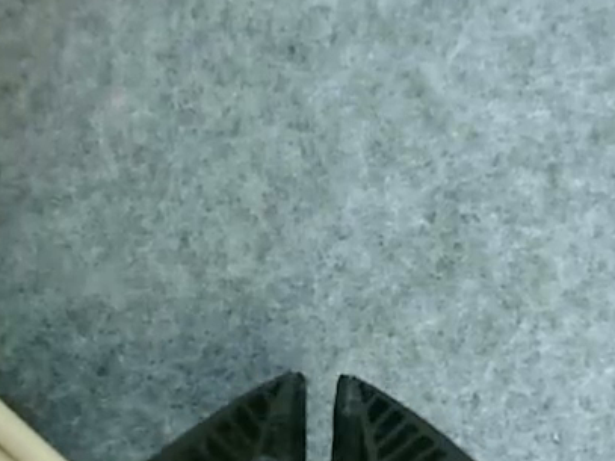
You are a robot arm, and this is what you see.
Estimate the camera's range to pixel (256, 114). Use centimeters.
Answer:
14.2 centimeters
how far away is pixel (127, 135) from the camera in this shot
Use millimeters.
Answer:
142 millimeters
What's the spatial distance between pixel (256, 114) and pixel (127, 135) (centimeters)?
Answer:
2.6 centimeters
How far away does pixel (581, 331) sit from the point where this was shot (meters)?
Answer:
0.134 meters
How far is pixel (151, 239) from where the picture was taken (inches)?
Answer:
5.5 inches
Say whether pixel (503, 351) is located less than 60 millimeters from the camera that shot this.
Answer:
no
